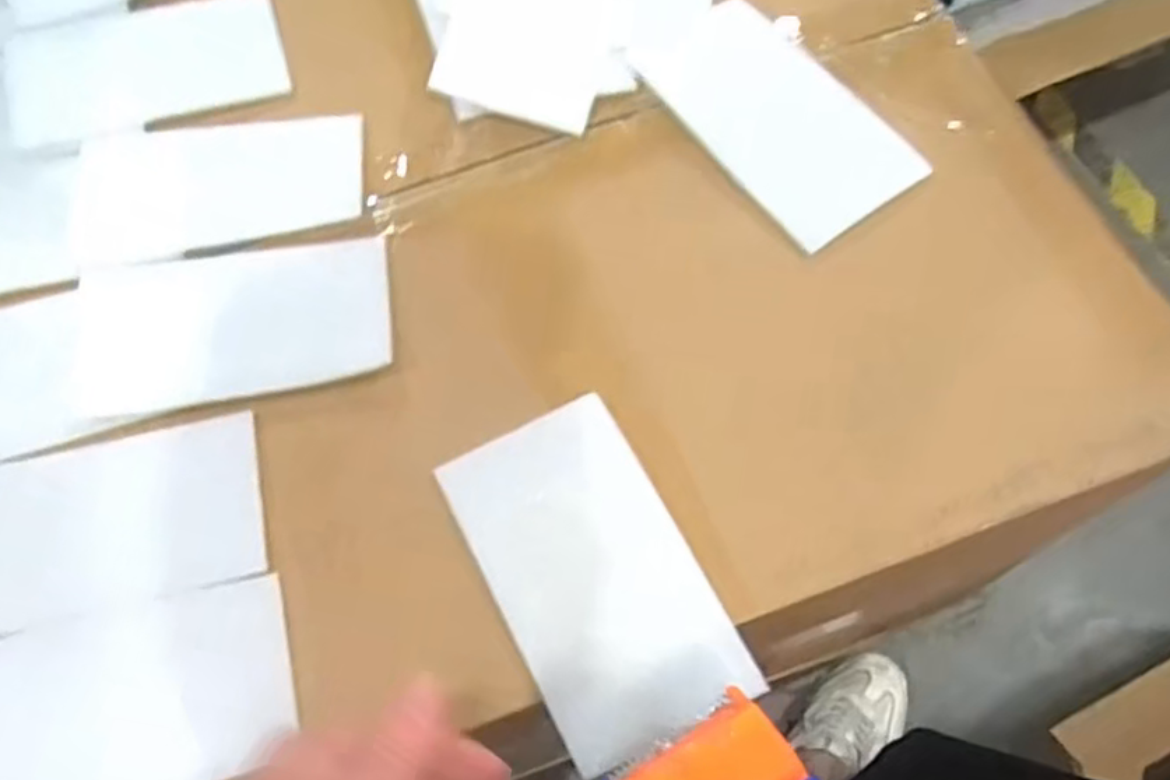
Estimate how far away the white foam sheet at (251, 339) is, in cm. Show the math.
Edge pixels: (75, 355), (392, 315)
Physical size ≈ 14.9 cm
Size in pixels = √((392 − 75)² + (355 − 315)²) = 320 px
Focal length ≈ 860 px
Distance from the camera = focal length × physical size / size in pixels = 860 × 14.9 / 320 = 40.0 cm
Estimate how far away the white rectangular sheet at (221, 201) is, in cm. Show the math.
Edge pixels: (78, 208), (364, 166)
Physical size ≈ 14.5 cm
Size in pixels = √((364 − 78)² + (208 − 166)²) = 289 px
Distance from the camera = focal length × physical size / size in pixels = 860 × 14.5 / 289 = 43.1 cm
